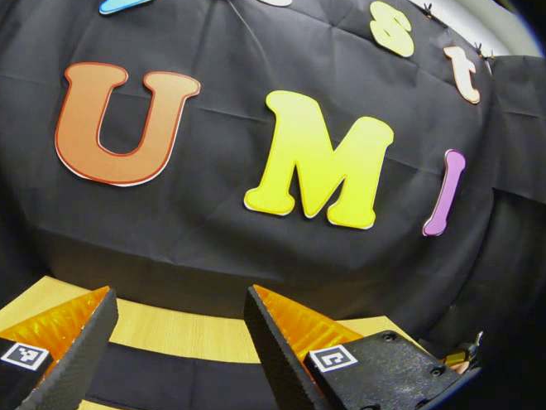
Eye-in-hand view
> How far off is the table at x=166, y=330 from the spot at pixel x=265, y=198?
I'd say 50.3 cm.
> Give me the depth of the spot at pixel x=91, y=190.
Depth: 53.3 cm.
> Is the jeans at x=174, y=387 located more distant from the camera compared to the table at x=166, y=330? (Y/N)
N
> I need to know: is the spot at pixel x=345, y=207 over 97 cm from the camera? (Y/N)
N
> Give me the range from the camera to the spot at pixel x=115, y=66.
Estimated at 50.0 cm.
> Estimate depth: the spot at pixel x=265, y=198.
The spot at pixel x=265, y=198 sits about 65.3 cm away.
